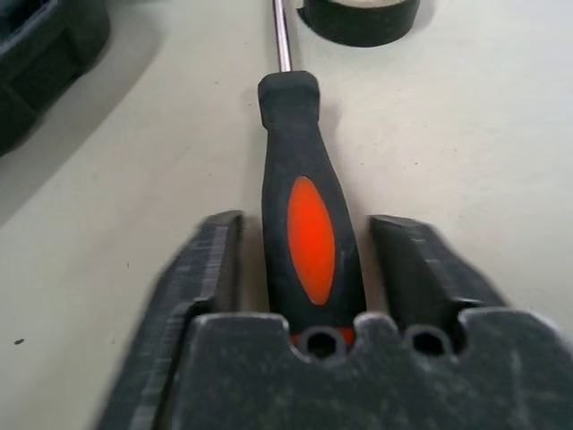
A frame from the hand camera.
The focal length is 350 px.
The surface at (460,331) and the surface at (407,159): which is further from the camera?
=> My answer is the surface at (407,159).
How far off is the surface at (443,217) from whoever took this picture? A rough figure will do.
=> Approximately 4 inches.
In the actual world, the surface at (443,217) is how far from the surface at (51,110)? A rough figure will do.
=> 6 inches or so.
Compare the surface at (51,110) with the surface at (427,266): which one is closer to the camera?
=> Pretty sure it's the surface at (427,266).
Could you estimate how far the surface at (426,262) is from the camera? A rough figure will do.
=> 3 inches or so.
